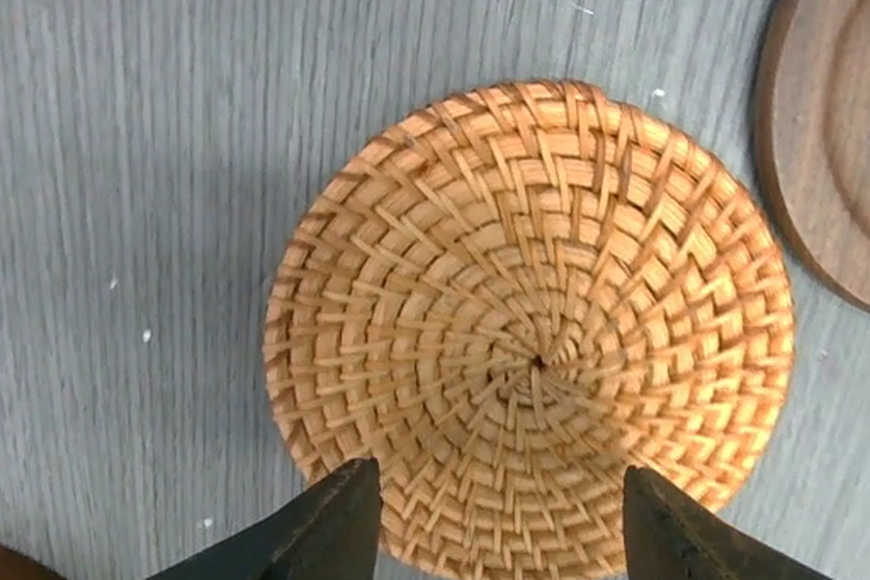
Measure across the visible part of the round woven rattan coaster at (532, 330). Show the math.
Physical size ≈ 10.5 cm
Opposite edges: (347, 162), (714, 509)
Size in pixels = √((714 − 347)² + (509 − 162)²) = 505 px
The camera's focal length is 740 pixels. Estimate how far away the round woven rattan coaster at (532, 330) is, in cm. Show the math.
Distance = focal length × physical size ÷ size in pixels = 740 × 10.5 ÷ 505 = 15.4 cm
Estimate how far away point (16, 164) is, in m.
0.135
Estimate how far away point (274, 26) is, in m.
0.129
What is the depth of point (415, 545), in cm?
16.5
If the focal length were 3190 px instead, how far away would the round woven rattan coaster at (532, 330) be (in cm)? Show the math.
Distance = focal length × physical size ÷ size in pixels = 3190 × 10.5 ÷ 505 = 66.3 cm
